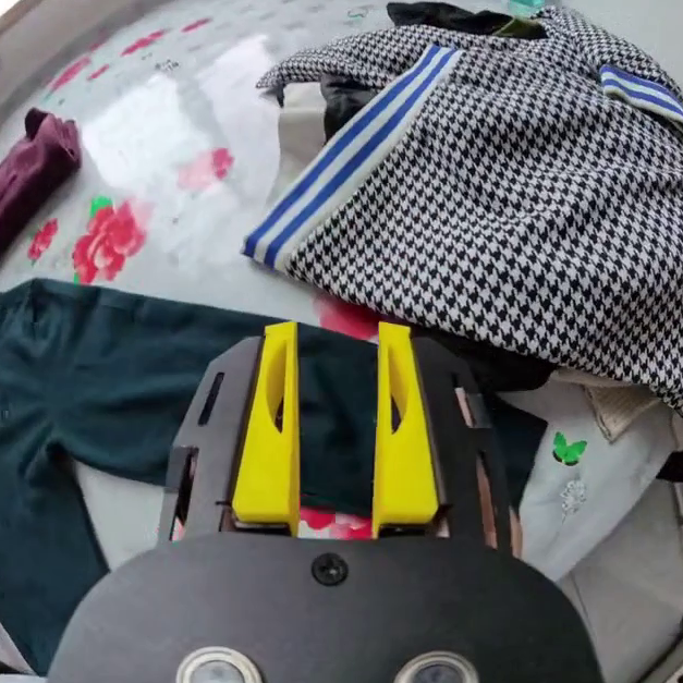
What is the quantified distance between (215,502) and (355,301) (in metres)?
0.21

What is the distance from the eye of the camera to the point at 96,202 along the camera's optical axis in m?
0.33

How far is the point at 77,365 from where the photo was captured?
0.27 meters

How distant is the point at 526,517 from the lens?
0.728ft

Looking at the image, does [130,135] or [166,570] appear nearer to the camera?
[166,570]

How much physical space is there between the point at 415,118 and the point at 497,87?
0.283 ft

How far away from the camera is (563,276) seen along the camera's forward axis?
17.8 cm

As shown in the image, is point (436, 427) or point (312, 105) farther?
point (312, 105)

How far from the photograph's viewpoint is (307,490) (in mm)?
237

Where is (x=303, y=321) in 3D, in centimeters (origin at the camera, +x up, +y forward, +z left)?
(1.8, 27.4, 3.4)

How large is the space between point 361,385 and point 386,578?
21.4 cm

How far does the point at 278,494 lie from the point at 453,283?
19.2 cm

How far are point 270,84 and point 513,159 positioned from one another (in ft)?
1.14

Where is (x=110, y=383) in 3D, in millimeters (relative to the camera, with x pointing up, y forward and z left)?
(-47, 263, 241)

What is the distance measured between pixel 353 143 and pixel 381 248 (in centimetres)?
10.7

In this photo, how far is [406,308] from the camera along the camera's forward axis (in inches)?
8.92

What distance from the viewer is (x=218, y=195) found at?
315 millimetres

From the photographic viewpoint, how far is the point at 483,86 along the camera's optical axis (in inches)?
8.17

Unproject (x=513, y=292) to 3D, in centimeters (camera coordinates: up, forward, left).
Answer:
(3.3, 19.3, -12.0)

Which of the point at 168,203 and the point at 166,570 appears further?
the point at 168,203

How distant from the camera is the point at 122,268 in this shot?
0.988 feet

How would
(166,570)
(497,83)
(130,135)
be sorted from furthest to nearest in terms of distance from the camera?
1. (130,135)
2. (497,83)
3. (166,570)

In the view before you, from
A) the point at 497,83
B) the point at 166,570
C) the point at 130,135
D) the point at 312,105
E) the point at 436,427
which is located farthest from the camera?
the point at 130,135
